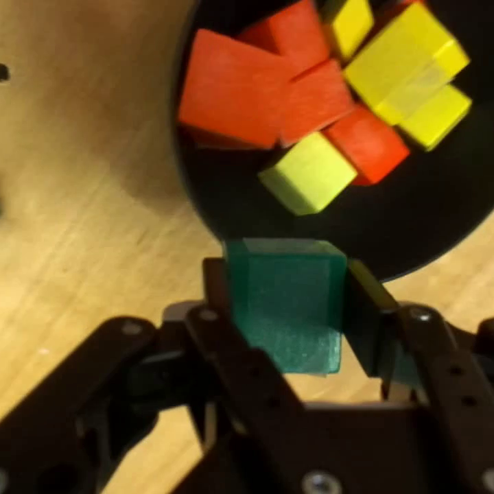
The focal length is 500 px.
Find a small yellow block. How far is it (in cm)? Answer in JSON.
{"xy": [309, 177], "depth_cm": 25.3}
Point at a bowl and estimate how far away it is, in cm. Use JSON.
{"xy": [394, 221], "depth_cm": 27.2}
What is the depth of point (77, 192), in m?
0.28
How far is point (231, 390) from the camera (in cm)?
9.0
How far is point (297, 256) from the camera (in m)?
0.16
